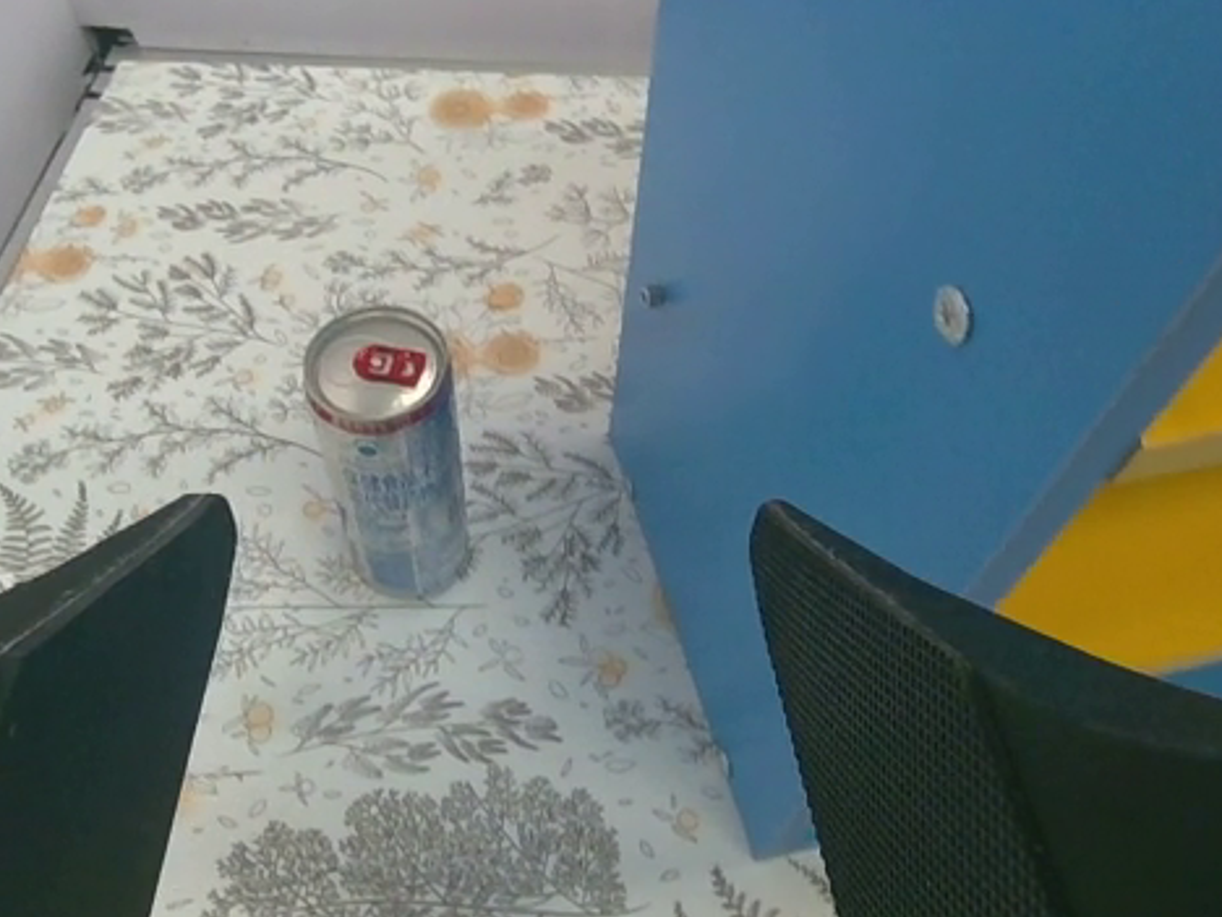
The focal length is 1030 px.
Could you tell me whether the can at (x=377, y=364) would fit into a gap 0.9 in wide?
Nope
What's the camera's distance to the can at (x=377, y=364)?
The depth is 14 in.
